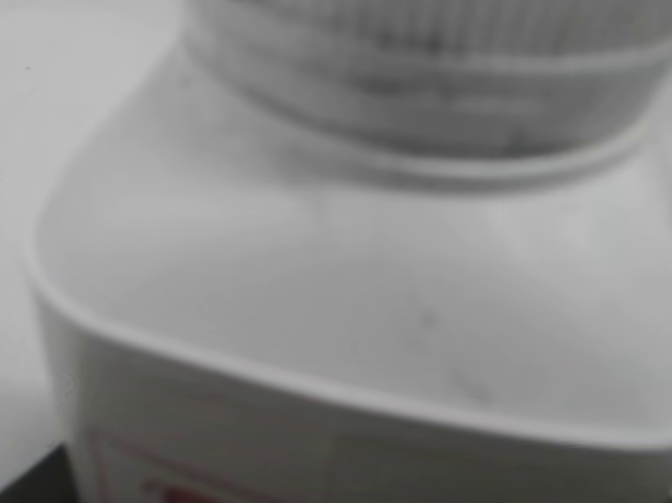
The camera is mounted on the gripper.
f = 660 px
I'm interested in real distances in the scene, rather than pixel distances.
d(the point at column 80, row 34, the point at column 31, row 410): 17.7 centimetres.
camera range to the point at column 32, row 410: 12.9 centimetres.
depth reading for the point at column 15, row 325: 14.4 centimetres.
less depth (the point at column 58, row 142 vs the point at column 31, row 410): The point at column 31, row 410.
